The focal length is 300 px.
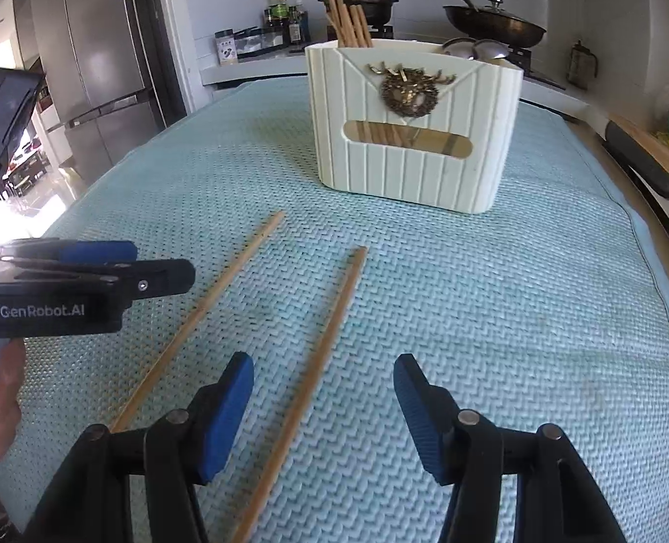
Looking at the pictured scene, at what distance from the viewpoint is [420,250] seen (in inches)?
7.96

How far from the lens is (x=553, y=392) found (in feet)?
0.415

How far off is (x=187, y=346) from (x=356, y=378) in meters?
0.099

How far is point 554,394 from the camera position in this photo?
12.5 cm

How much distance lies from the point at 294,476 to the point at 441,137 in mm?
224

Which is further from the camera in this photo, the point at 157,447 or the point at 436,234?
the point at 436,234

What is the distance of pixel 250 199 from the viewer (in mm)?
263

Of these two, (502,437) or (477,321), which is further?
(477,321)

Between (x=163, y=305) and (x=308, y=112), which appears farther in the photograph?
(x=308, y=112)

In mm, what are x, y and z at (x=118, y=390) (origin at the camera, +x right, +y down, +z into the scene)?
(-131, 72, 138)

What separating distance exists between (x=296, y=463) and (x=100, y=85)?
1.290m

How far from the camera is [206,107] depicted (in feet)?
1.739

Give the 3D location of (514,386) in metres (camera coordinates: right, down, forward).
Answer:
(0.098, 0.061, 0.134)

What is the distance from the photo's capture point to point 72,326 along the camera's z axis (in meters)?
0.075

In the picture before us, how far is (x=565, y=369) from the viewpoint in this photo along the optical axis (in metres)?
0.134

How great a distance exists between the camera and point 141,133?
2.721 feet

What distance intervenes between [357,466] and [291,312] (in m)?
0.093

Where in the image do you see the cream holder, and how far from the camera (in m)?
(413, 134), 0.197 m
